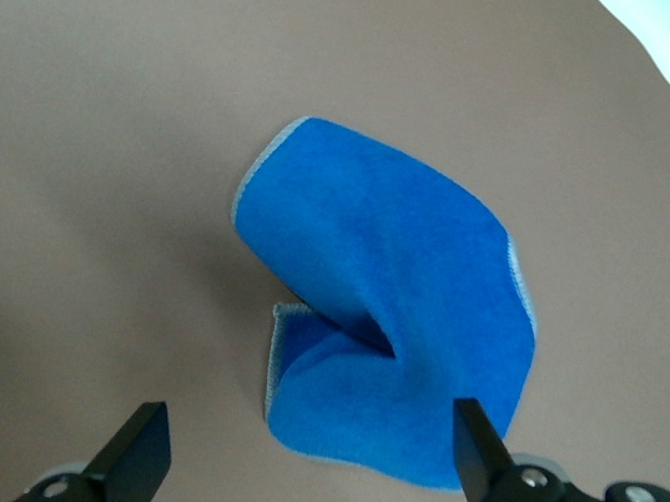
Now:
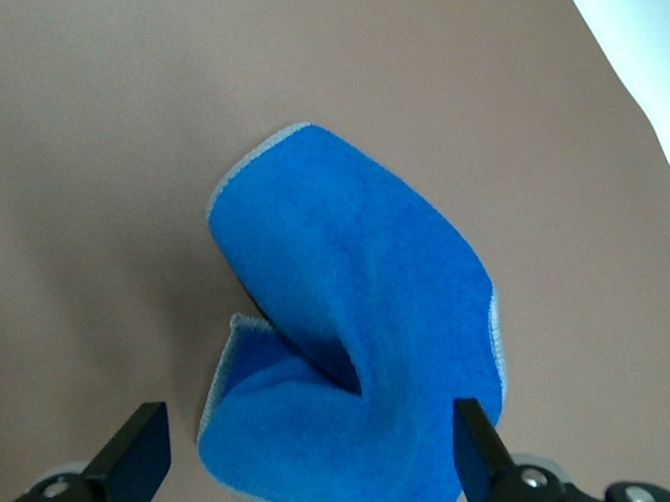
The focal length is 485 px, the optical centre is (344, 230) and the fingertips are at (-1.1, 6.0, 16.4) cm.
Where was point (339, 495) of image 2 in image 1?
[396, 444]
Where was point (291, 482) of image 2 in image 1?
[352, 441]
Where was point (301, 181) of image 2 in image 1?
[310, 175]
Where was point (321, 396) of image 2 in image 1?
[362, 364]
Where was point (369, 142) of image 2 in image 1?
[369, 122]
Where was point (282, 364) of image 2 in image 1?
[326, 340]
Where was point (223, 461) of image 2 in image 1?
[291, 432]
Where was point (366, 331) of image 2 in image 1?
[390, 302]
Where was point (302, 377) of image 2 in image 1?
[345, 349]
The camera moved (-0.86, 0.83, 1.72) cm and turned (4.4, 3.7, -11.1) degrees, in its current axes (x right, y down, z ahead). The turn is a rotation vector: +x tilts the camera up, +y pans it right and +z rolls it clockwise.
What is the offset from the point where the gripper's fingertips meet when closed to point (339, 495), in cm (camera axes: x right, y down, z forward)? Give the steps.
Match in image 1: (396, 444)
Lens distortion: small
Without the rotation = (396, 444) rotated by (-4.4, -3.7, 11.1) degrees = (319, 493)
Shift in x = 319 - 339 = -20 px
Pixels from centre = 319 - 344 = -25 px
Depth = (focal length × move right - pixels from centre × move ahead) / shift = (485 × (-0.86) - (-25) × 1.72) / (-20) = (-417.1 - (-43)) / (-20) = -374.1 / (-20) = 18.7 cm
Right of the camera = (x - centre x) × depth / focal length = (339 - 344) × 18.7 / 485 = -0.2 cm
Down from the camera = (y - centre y) × depth / focal length = (495 - 230) × 18.7 / 485 = 10.2 cm
From the fingertips = (right, down, depth) - fingertips = (-0.2, 10.2, 18.7) - (-1.1, 6.0, 16.4) = (0.9, 4.2, 2.3) cm
Between the fingers? no
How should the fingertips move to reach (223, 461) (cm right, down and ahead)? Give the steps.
Match in image 1: (291, 432)
Lens distortion: small
Without the rotation = (291, 432) rotated by (-4.4, -3.7, 11.1) degrees = (213, 462)
Shift in x = 213 - 223 = -10 px
Pixels from centre = 213 - 344 = -131 px
Depth = (focal length × move right - pixels from centre × move ahead) / shift = (485 × (-0.86) - (-131) × 1.72) / (-10) = (-417.1 - (-225.32)) / (-10) = -191.78 / (-10) = 19.2 cm
Right of the camera = (x - centre x) × depth / focal length = (223 - 344) × 19.2 / 485 = -4.8 cm
Down from the camera = (y - centre y) × depth / focal length = (461 - 230) × 19.2 / 485 = 9.1 cm
From the fingertips = (right, down, depth) - fingertips = (-4.8, 9.1, 19.2) - (-1.1, 6.0, 16.4) = (-3.7, 3.1, 2.8) cm
Between the fingers? no
